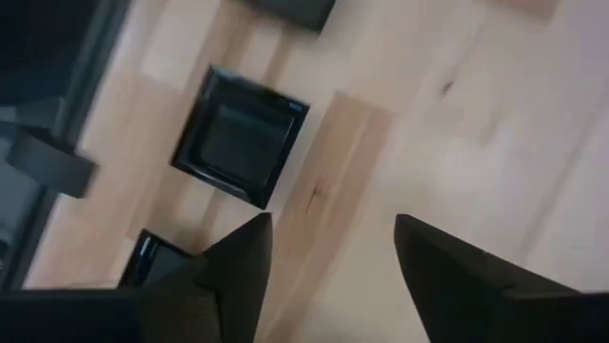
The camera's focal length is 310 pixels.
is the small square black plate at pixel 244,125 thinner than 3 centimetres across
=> no
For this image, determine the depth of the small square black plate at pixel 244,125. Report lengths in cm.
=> about 18.2 centimetres
